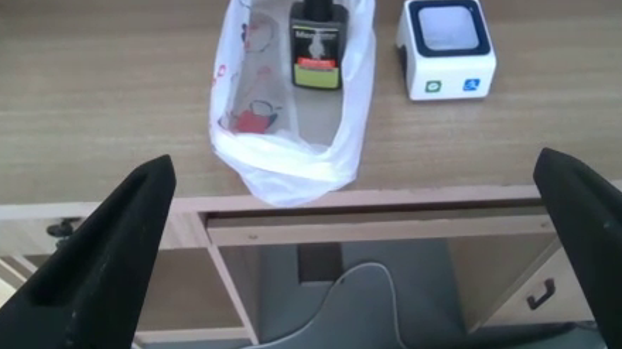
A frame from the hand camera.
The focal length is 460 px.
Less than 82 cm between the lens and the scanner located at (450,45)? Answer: Yes.
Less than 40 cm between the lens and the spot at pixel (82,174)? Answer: No.
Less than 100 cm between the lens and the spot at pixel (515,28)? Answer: Yes.
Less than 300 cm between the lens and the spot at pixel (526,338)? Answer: Yes.
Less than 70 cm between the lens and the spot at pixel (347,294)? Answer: No.
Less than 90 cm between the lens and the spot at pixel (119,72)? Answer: Yes.
